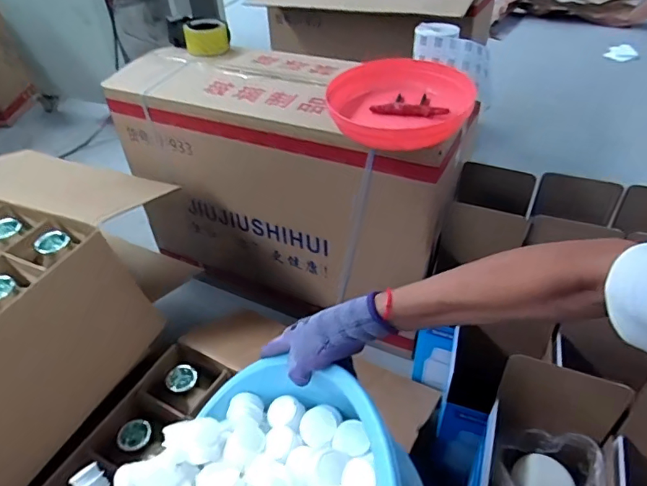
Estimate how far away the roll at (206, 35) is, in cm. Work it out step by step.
Edge pixels: (183, 37), (229, 37)
Real size ≈ 10.5 cm
Apparent size = 229 - 183 = 46 px
Focal length ≈ 480 px
Distance from the camera = focal length * real size / apparent size = 480 * 10.5 / 46 = 109.6 cm
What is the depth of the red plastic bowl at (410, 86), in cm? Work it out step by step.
Edge pixels: (325, 98), (476, 98)
Real size ≈ 24.4 cm
Apparent size = 476 - 325 = 151 px
Distance from the camera = focal length * real size / apparent size = 480 * 24.4 / 151 = 77.6 cm
